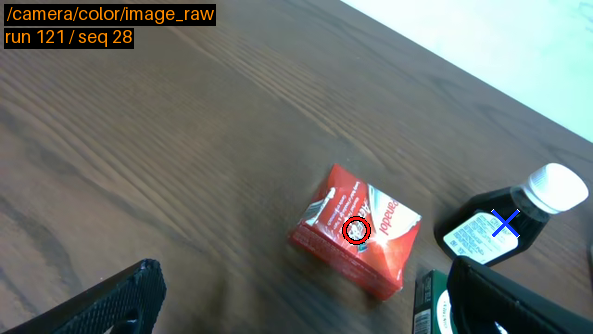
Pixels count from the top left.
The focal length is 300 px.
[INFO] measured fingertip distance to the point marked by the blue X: 20.0 centimetres
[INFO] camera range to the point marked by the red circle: 21.8 centimetres
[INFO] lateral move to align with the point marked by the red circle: 4.3 centimetres to the right
